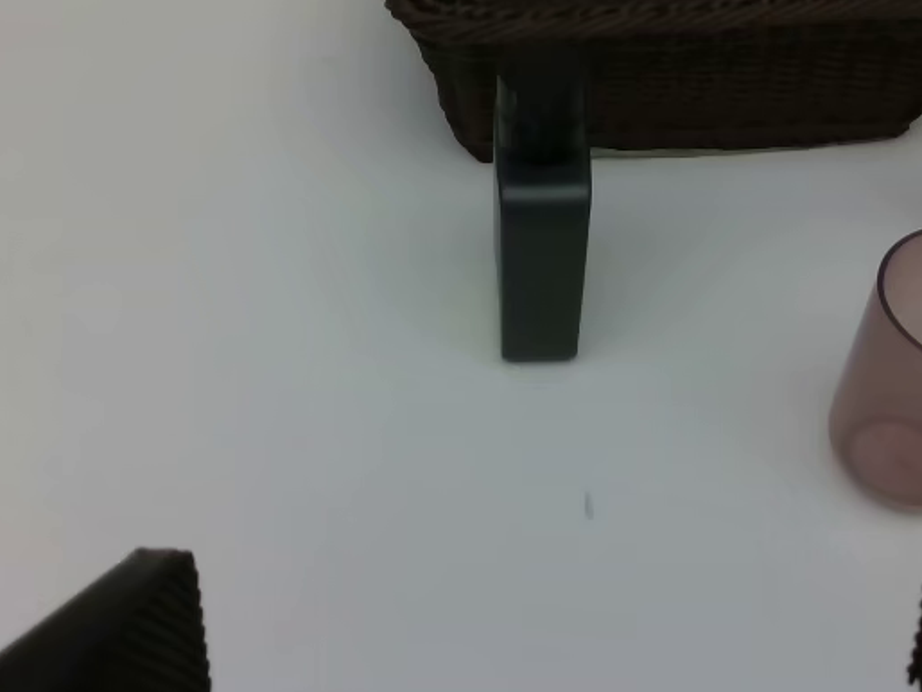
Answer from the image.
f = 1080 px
The dark basket at [743, 9]: move left or right to align with the gripper? Answer: left
Keeping the dark pump bottle where it is, which way must the dark basket at [743, 9] be moved to reach it, right or left? Answer: left
Assess: does a 200 mm forward motion of the gripper leave the fingertips short of the dark basket at [743, 9]? Write 1 for yes and 0 for no. Answer: 1
In which vertical direction, as seen in the image, should the gripper move to get farther from the dark basket at [743, 9]? Answer: down
